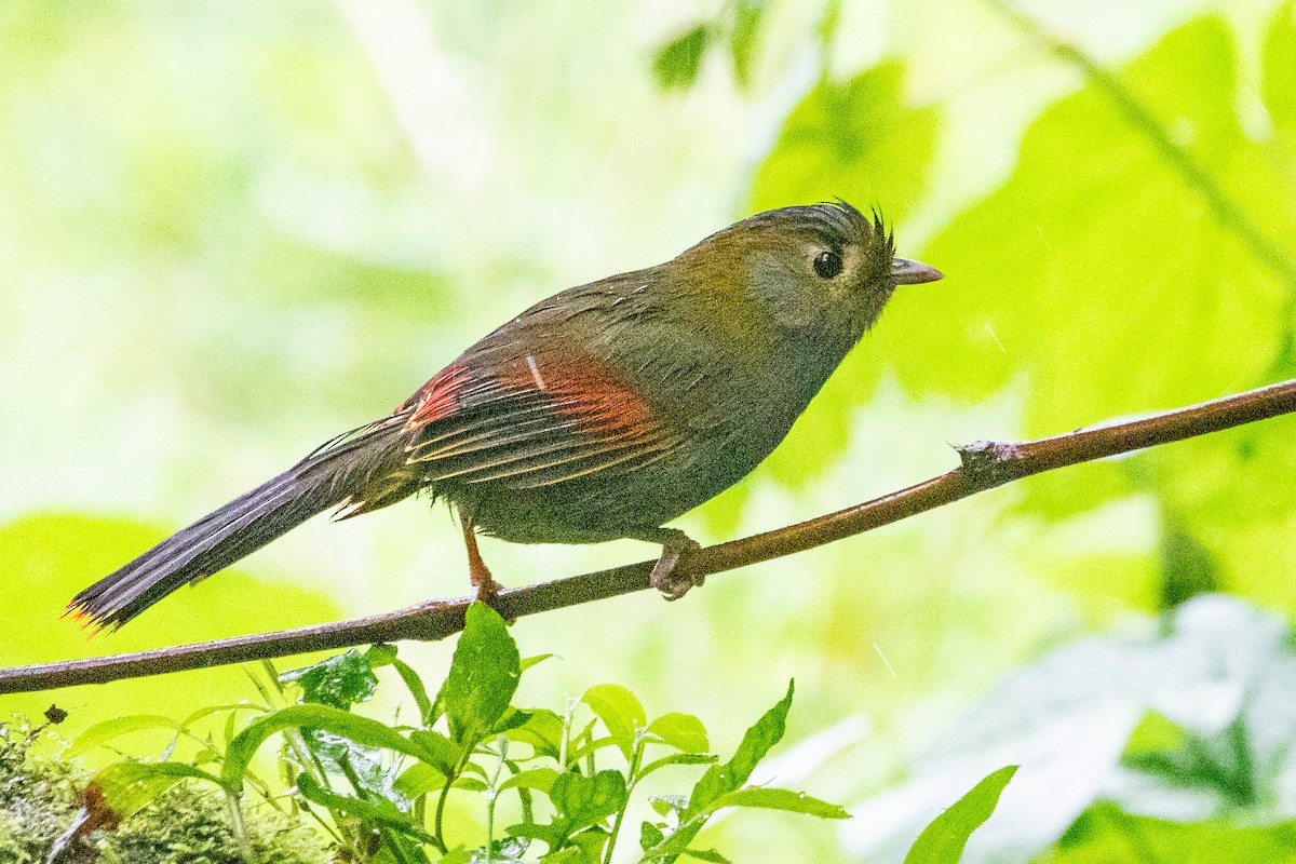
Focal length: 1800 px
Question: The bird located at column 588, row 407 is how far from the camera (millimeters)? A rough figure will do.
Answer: 331

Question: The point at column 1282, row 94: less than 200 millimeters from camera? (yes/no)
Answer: No

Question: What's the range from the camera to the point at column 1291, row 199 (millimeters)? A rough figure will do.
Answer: 375

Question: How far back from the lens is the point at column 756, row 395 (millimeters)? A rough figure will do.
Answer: 343

